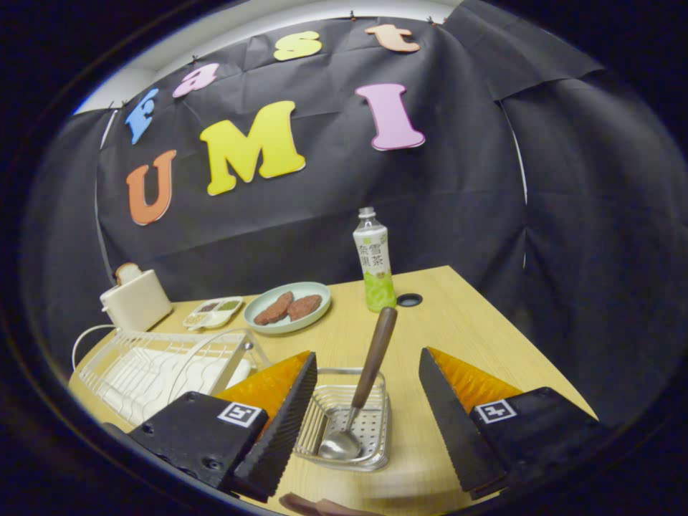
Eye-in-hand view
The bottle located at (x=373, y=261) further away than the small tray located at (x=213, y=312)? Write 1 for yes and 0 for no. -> 0
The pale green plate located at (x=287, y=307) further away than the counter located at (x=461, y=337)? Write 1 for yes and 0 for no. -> 1
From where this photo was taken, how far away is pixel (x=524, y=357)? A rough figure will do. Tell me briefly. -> The camera is separated from pixel (x=524, y=357) by 19 centimeters.
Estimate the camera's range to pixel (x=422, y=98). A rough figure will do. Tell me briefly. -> From the lens, pixel (x=422, y=98) is about 49 centimeters away.
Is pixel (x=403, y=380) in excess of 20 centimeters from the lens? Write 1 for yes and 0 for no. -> 1
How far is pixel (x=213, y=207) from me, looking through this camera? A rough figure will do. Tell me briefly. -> Looking through the camera, pixel (x=213, y=207) is about 66 centimeters away.
